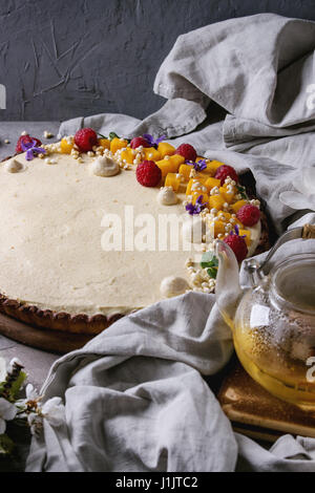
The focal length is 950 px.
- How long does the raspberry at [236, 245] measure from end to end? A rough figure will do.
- 2 cm
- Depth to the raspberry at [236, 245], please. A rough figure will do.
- 76 cm
